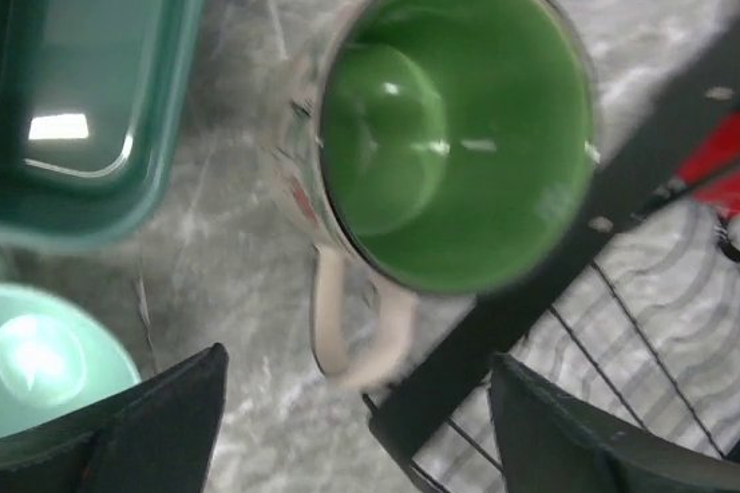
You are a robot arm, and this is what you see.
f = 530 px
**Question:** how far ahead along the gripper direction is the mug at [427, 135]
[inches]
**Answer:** 6in

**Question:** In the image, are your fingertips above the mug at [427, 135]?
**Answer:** no

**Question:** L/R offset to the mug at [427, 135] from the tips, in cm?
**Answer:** 3cm to the right

